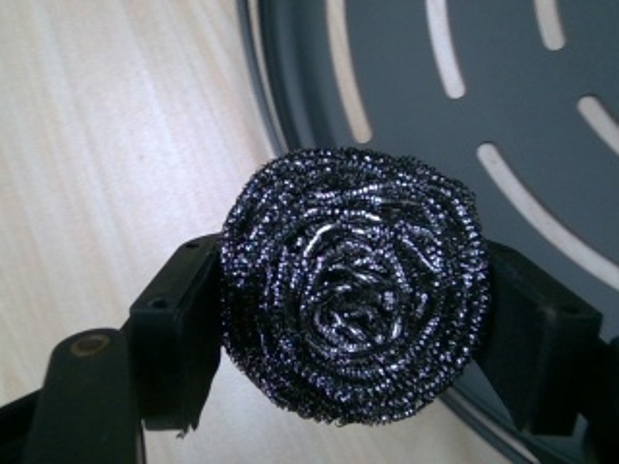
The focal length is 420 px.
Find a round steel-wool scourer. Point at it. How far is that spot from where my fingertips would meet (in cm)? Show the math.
Where the fingertips would meet: at (334, 256), depth ≈ 11.2 cm
Round steel-wool scourer: at (356, 287), depth ≈ 6.5 cm
Ahead = object depth − fingertip depth = 6.5 − 11.2 = -4.7 cm
Right of the fingertips ≈ 0.0 cm
Down from the fingertips ≈ 0.2 cm
Total distance = √(ahead² + right² + down²) = √((-4.7)² + 0.0² + 0.2²) = 4.7 cm
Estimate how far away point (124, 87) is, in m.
0.19
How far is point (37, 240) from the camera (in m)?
0.20
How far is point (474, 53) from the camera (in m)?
0.17
